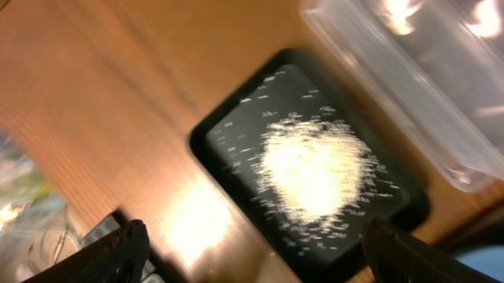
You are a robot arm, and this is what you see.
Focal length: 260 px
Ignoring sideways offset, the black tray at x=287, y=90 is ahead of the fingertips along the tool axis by 27.4 cm.
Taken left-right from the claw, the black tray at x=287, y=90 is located 4.7 cm right.
